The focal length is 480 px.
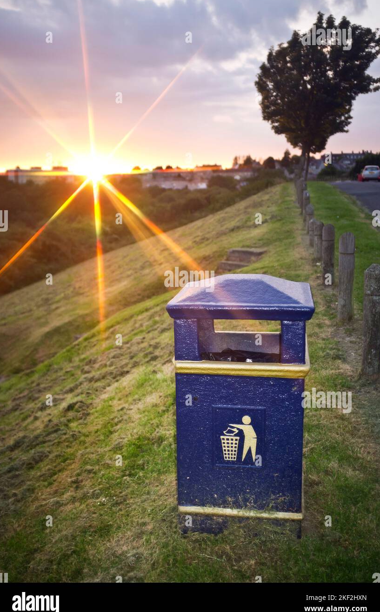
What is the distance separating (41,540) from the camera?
14.3ft

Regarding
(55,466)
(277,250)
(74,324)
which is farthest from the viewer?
(74,324)

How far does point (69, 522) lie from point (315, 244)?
7.75 metres

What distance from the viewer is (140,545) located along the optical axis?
3794 mm

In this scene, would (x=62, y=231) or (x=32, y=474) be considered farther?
(x=62, y=231)

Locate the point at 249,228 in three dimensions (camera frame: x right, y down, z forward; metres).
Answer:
(2.31, -3.00, 18.50)

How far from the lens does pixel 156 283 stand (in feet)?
54.1

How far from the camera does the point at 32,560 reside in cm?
413

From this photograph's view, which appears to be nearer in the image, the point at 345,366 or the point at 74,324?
the point at 345,366

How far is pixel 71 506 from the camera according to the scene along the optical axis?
467 cm

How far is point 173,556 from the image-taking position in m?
3.59

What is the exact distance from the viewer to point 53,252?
3548 centimetres

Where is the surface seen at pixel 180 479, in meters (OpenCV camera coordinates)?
(-0.07, 1.31, 3.63)

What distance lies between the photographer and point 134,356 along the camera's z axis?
357 inches

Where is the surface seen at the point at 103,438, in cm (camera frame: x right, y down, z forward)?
(-107, 164, 593)

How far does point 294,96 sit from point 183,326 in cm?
3124

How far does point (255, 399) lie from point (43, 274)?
30.8m

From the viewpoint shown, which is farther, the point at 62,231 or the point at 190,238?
the point at 62,231

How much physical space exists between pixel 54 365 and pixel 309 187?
2093cm

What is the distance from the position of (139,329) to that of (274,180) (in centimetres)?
2711

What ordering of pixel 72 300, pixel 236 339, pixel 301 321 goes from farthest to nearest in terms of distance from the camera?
1. pixel 72 300
2. pixel 236 339
3. pixel 301 321

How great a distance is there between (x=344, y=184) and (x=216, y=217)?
897cm

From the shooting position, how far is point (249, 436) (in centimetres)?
341
